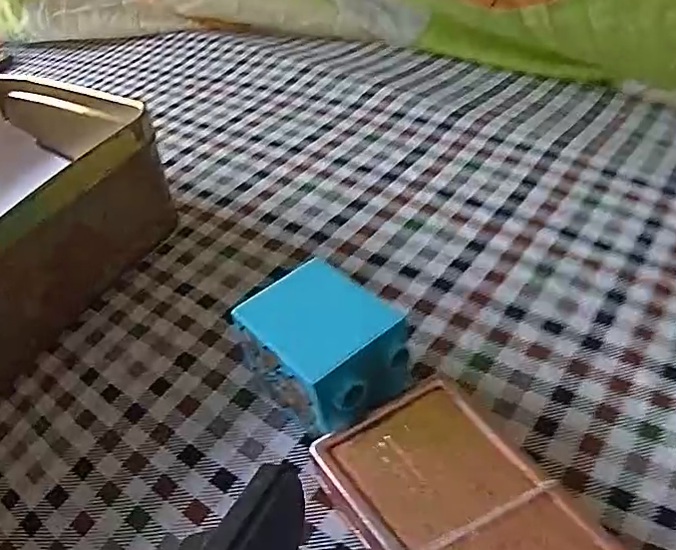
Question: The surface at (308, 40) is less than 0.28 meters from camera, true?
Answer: no

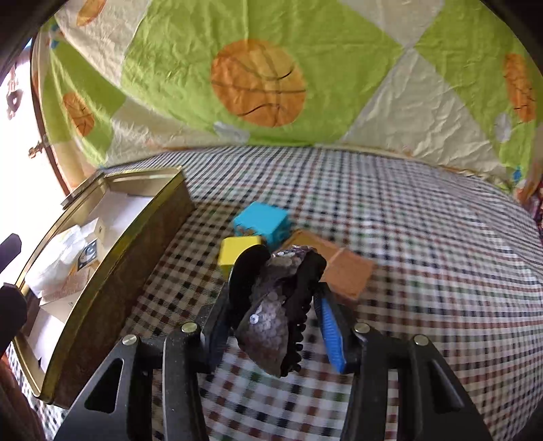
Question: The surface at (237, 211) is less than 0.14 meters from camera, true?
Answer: no

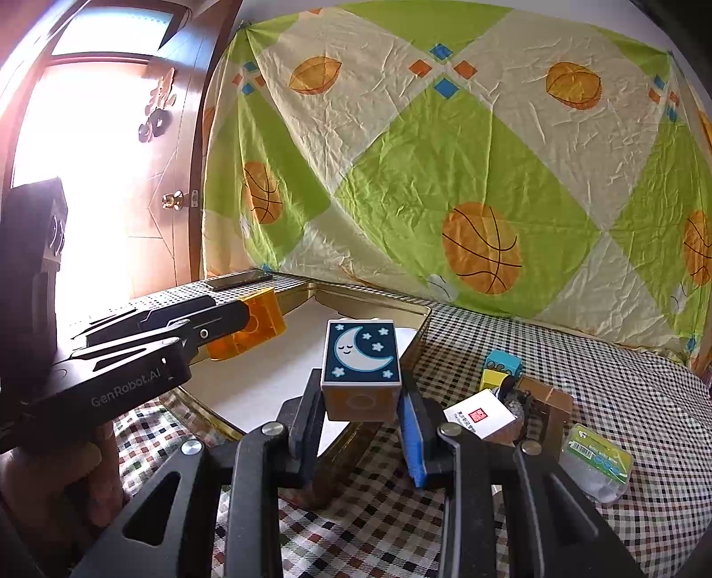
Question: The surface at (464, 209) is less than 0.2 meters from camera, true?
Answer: no

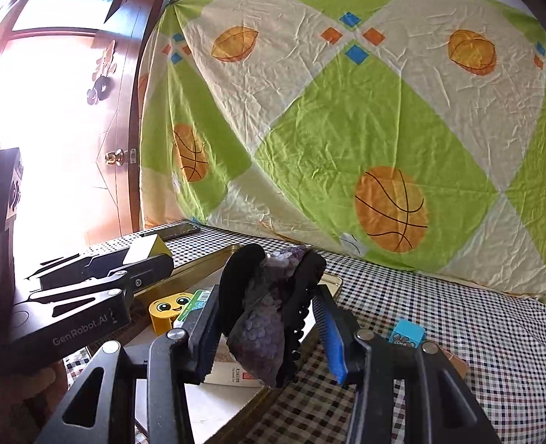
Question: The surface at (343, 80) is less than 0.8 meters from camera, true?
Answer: yes

